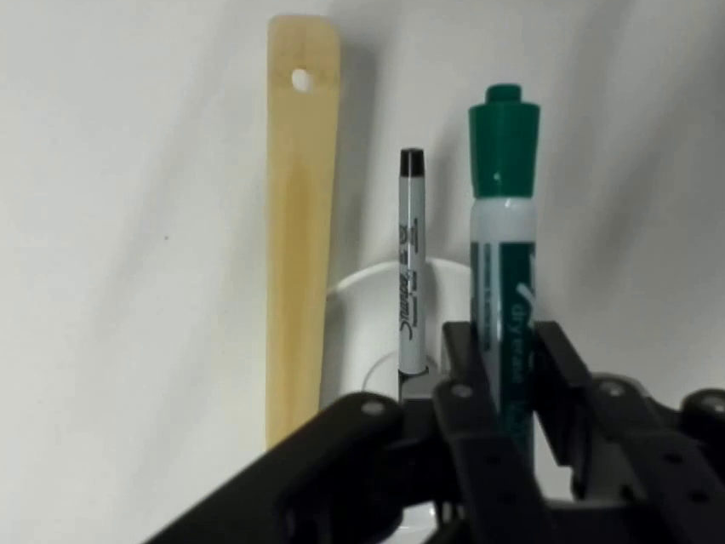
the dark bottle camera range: Not found.
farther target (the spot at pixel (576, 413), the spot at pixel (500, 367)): The spot at pixel (500, 367).
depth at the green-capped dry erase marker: 6.1 inches.
